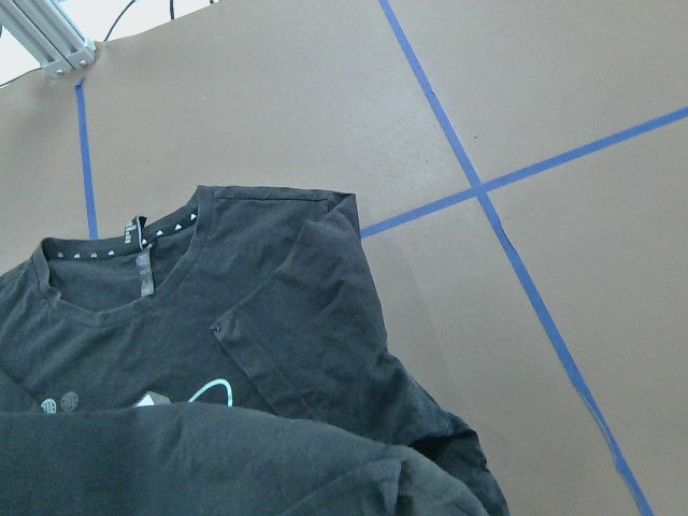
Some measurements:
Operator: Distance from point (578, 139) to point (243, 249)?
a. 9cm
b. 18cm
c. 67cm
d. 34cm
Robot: d.
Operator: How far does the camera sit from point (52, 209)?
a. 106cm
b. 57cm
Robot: b.
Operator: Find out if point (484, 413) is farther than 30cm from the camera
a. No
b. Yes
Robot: b.
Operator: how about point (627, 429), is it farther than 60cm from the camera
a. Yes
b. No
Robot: b.
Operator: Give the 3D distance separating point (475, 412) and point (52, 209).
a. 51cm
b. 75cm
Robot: a.
